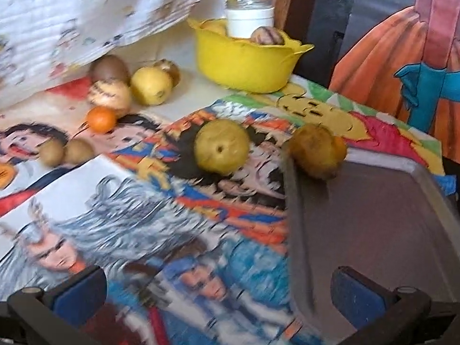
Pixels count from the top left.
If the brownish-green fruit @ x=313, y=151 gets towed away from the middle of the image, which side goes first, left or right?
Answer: right
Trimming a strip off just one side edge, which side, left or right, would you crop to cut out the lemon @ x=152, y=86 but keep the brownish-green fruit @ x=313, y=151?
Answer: left
